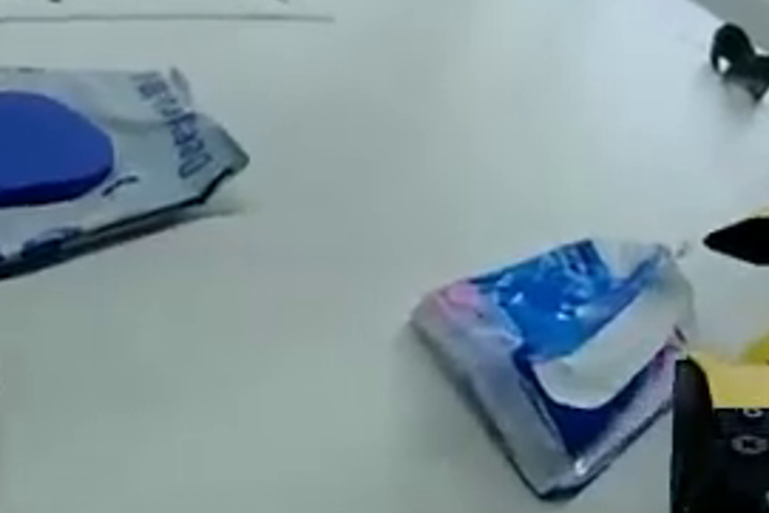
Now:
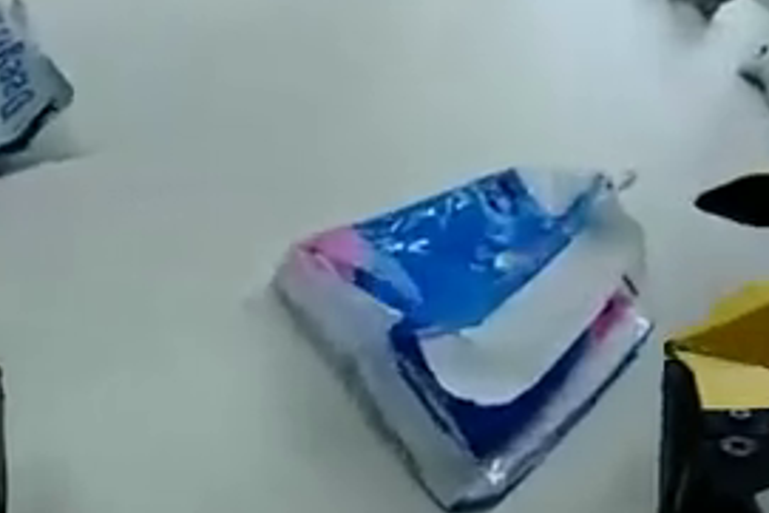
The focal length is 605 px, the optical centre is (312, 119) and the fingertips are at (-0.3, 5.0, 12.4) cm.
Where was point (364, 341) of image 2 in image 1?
[489, 363]
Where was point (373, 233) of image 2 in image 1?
[484, 287]
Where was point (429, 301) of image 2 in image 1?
[530, 338]
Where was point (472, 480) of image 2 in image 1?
[563, 472]
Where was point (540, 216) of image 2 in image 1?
[610, 279]
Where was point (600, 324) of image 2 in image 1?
[656, 363]
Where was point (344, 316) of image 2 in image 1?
[466, 343]
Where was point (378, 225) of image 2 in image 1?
[488, 280]
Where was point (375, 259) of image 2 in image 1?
[488, 305]
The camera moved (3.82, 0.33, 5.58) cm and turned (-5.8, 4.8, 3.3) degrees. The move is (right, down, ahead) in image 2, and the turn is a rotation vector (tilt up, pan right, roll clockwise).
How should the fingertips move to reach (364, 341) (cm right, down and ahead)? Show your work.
Same point in image 1: (489, 363)
Lens distortion: too large to triangulate
Estimated depth ~ 16.3 cm
Right of the camera ~ 1.5 cm
Down from the camera ~ 6.3 cm
From the fingertips = (right, down, depth) - fingertips = (1.5, 6.3, 16.3) - (-0.3, 5.0, 12.4) = (1.8, 1.3, 3.9) cm
Between the fingers? no
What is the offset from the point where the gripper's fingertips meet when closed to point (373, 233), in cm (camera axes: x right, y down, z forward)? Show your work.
Same point in image 1: (484, 287)
Lens distortion: too large to triangulate
Estimated depth ~ 22.1 cm
Right of the camera ~ 2.3 cm
Down from the camera ~ 4.3 cm
From the fingertips = (right, down, depth) - fingertips = (2.3, 4.3, 22.1) - (-0.3, 5.0, 12.4) = (2.6, -0.7, 9.7) cm
Between the fingers? no
